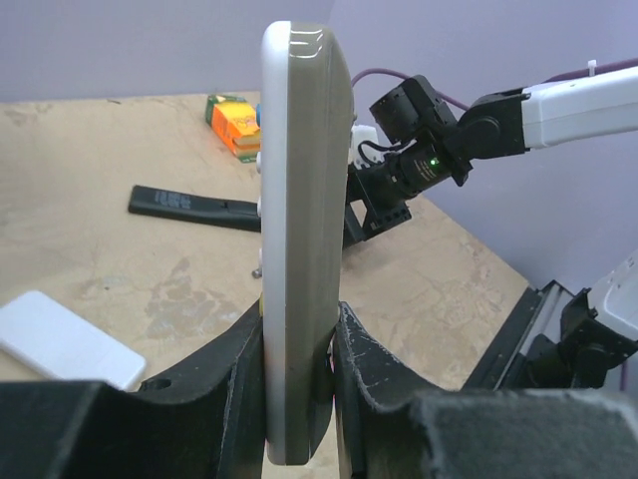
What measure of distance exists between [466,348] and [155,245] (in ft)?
1.43

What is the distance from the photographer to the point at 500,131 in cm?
38.5

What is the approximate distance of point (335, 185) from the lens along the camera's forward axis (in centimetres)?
9.6

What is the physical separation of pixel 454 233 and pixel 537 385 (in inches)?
12.73

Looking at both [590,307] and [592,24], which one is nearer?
[590,307]

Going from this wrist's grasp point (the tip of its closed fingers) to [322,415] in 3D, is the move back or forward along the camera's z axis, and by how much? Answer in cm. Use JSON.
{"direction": "back", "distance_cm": 3.0}

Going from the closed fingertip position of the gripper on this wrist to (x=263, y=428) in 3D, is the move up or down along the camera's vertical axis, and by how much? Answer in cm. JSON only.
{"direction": "down", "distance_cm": 2.8}

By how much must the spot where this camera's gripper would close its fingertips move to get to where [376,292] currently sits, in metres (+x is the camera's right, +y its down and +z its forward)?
(0.081, 0.047, 0.407)

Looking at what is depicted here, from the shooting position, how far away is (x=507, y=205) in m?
0.76

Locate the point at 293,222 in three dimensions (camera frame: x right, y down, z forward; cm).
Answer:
(-0.7, -0.5, 9.1)

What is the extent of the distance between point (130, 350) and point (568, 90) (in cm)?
46.8

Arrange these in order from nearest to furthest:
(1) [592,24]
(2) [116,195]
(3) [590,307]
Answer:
1. (3) [590,307]
2. (2) [116,195]
3. (1) [592,24]

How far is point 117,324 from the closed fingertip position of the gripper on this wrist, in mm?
309

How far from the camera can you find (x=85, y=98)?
0.62 meters

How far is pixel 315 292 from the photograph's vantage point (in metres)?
0.10

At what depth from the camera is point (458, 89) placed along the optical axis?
2.467 ft

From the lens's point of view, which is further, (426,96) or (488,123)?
(426,96)

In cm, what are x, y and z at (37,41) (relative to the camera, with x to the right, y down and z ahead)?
(-39.6, -27.7, 52.9)

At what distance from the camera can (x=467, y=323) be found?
1.912 feet

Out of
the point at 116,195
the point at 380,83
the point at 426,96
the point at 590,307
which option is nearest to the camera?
the point at 426,96

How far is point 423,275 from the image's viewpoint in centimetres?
62.5

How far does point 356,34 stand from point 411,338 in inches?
26.87

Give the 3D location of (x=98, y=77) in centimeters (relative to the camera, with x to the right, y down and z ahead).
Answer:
(-36.5, -26.5, 61.7)

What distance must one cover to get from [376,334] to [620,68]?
37.5 centimetres

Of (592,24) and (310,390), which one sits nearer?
(310,390)

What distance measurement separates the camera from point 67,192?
47.2 centimetres

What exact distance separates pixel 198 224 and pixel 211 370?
0.46 m
